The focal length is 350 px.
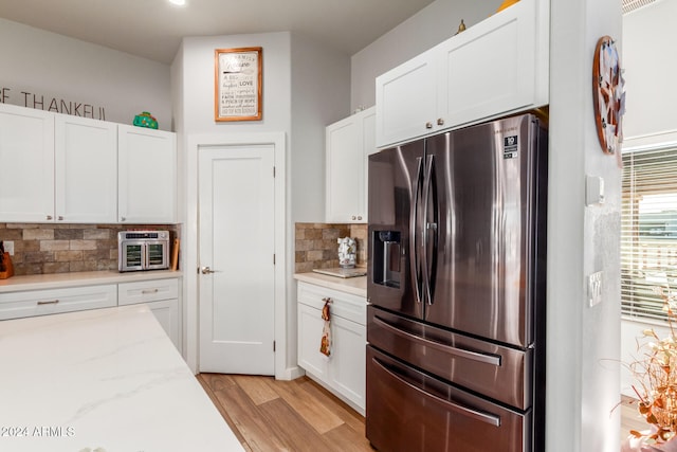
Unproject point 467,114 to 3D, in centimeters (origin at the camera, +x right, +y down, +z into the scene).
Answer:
(59, -51, 162)

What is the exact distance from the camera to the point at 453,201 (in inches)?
60.4

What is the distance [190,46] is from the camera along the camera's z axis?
3.09m

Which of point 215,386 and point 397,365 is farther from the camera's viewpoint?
point 215,386

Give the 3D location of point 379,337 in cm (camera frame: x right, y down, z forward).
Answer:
(23, 62, 196)

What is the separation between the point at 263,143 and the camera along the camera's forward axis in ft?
9.93

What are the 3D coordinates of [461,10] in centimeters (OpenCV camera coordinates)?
(85, -148, 241)

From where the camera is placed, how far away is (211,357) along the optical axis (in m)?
3.07

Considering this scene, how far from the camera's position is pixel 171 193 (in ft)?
10.9

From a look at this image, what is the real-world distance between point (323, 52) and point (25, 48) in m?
2.49

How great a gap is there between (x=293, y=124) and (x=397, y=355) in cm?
209

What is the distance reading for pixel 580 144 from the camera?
129cm

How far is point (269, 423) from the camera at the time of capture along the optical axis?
2322 mm

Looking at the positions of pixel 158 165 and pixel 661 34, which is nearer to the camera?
pixel 661 34

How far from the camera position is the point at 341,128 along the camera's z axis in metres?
3.01

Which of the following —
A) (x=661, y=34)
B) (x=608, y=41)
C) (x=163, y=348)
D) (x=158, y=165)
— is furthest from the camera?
(x=158, y=165)

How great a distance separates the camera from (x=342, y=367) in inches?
98.0

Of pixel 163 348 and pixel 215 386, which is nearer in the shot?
pixel 163 348

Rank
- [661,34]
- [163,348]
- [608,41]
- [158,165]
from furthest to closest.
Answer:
[158,165], [661,34], [608,41], [163,348]

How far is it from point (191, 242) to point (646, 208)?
3653 mm

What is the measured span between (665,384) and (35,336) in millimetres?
2541

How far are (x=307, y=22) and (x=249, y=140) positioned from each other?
1.08 meters

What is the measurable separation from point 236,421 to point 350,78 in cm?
308
